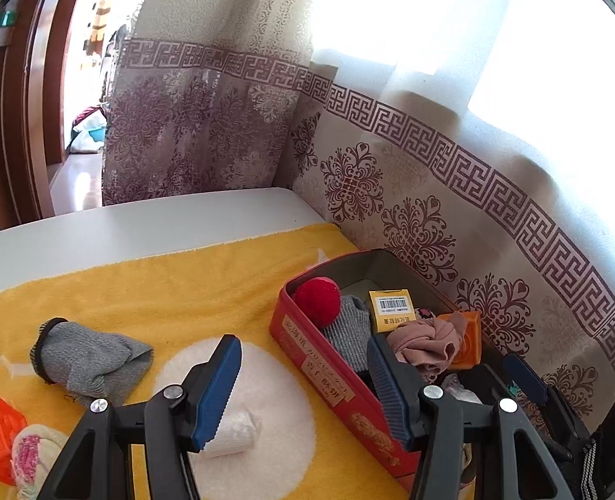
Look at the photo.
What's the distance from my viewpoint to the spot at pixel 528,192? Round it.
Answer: 21 cm
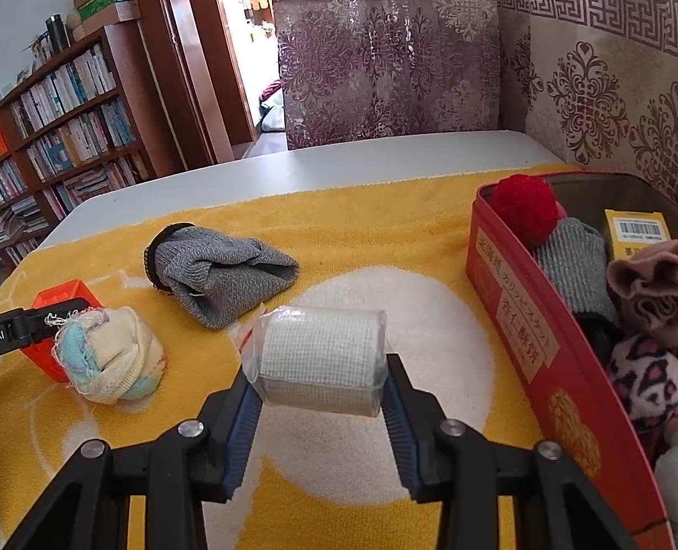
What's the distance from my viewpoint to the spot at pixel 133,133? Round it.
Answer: 110 cm
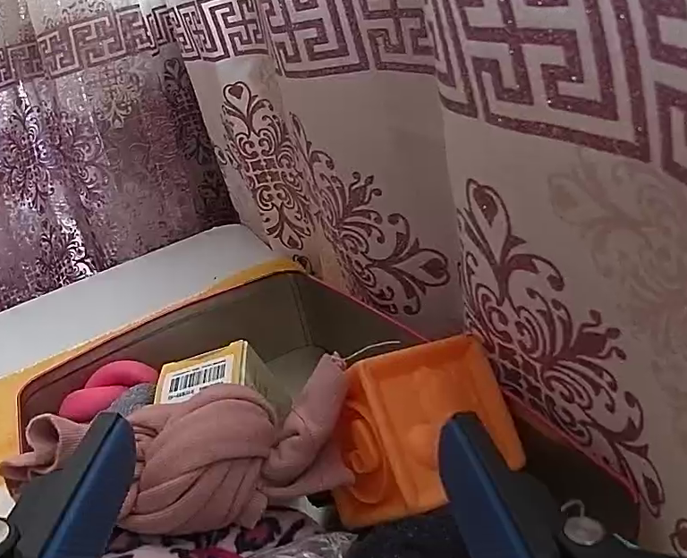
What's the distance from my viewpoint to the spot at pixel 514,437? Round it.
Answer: 18 cm
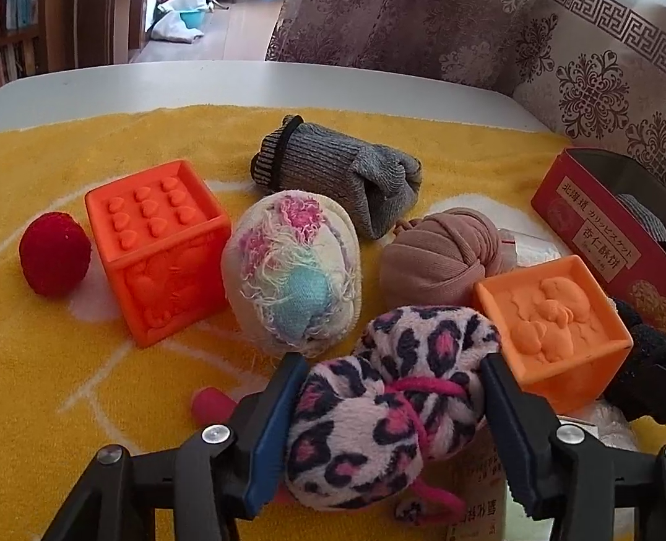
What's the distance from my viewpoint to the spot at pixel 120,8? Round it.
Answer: 98 cm
